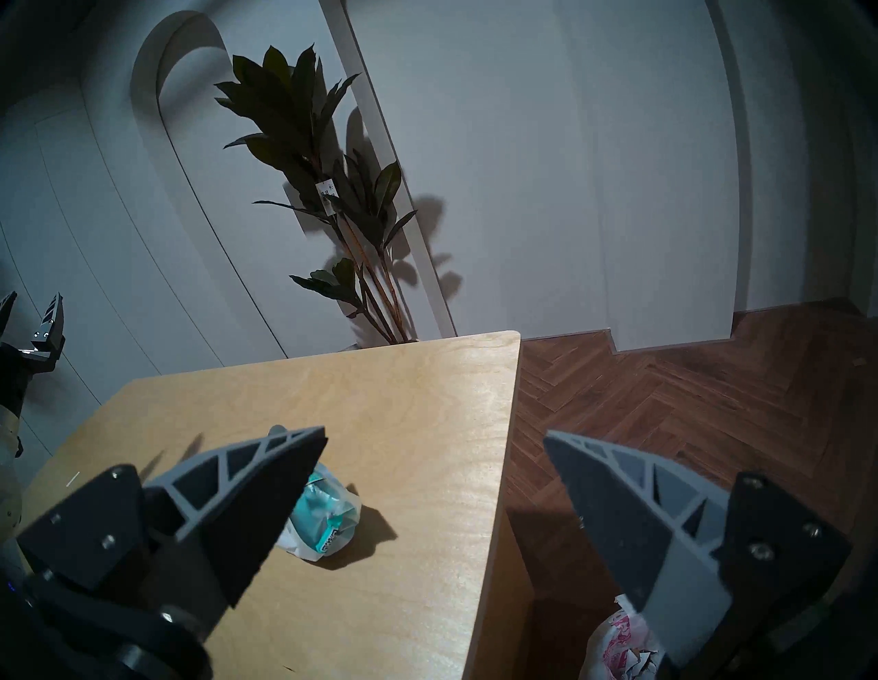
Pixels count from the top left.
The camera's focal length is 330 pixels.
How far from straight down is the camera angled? 60 degrees.
